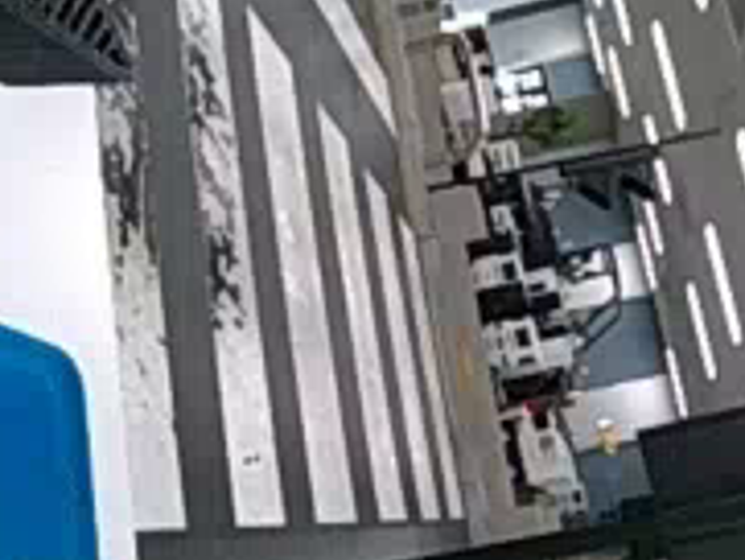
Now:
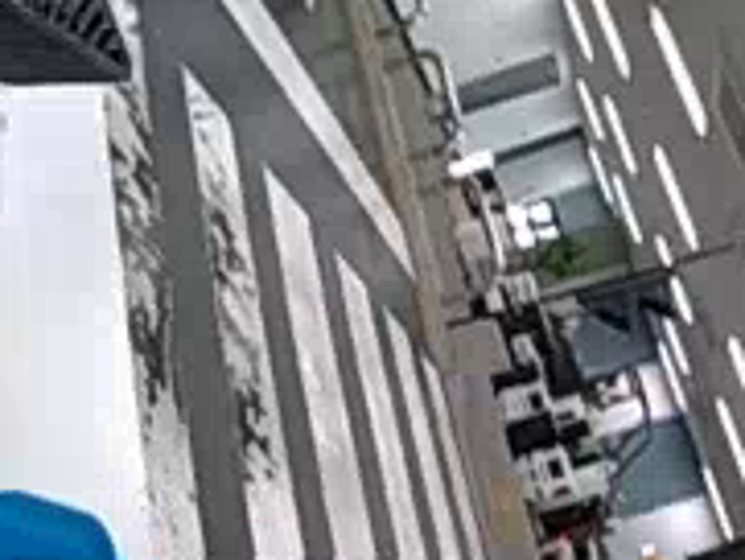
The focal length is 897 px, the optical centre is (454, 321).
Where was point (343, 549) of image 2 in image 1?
[308, 400]
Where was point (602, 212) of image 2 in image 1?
[594, 83]
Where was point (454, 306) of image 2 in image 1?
[437, 170]
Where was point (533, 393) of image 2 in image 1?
[507, 262]
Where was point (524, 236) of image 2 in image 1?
[511, 102]
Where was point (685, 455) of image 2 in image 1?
[650, 334]
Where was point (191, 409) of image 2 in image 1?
[163, 253]
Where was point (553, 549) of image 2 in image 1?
[513, 415]
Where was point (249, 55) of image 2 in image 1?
out of view
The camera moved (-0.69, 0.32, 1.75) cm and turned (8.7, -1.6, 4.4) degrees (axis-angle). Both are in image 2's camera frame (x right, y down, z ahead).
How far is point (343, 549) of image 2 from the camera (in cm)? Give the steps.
Same point in image 1: (308, 400)
Lens distortion: small
Corrected for the turn = (308, 400) rotated by (-8.7, 1.6, -4.4) degrees = (342, 550)
Disparity in x = 342 - 343 = -1 px, too small to triangulate
Estimated depth ≈ 350.1 cm
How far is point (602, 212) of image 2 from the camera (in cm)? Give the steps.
Same point in image 1: (594, 83)
Lens distortion: small
Corrected for the turn = (594, 83) rotated by (-8.7, 1.6, -4.4) degrees = (602, 213)
Disparity in y = 213 - 212 = 1 px, too small to triangulate
Estimated depth ≈ 844.0 cm
